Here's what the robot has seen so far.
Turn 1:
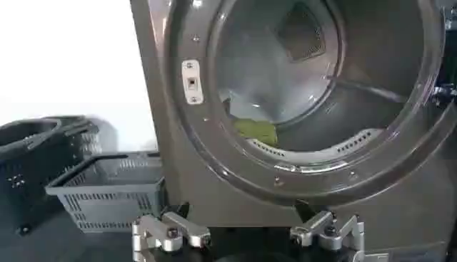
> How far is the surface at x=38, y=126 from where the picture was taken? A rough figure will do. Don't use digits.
Sixty-five centimetres.
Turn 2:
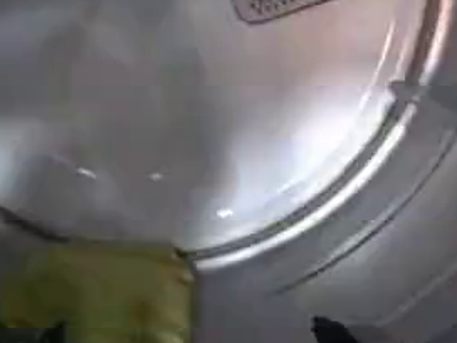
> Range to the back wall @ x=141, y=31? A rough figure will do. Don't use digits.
Sixty-two centimetres.
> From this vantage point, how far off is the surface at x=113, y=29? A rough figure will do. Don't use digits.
Sixty-one centimetres.
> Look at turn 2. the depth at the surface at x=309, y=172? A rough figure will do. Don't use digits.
Sixty-four centimetres.
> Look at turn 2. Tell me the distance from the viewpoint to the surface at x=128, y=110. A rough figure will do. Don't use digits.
Sixty-five centimetres.
